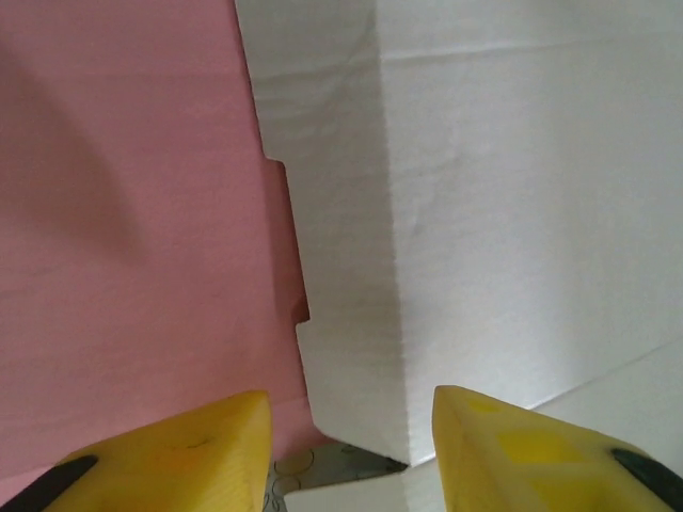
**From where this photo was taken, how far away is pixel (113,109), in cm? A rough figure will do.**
9

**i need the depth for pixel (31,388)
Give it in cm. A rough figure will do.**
10

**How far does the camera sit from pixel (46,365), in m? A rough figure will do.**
0.10

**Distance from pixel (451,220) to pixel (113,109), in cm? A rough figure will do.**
8

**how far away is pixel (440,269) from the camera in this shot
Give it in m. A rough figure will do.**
0.11

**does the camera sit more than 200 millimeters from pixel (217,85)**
No.

